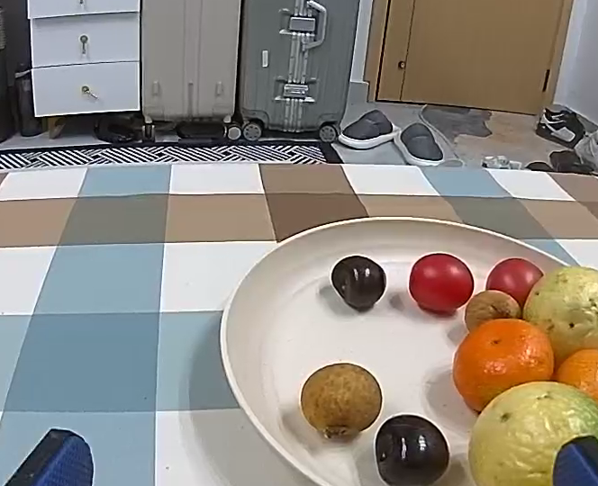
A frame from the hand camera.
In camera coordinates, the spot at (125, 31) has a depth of 149.7 cm.
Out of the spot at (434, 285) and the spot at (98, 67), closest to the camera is the spot at (434, 285).
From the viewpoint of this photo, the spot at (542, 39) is 223.1 cm away.
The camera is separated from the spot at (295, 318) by 25.2 cm.
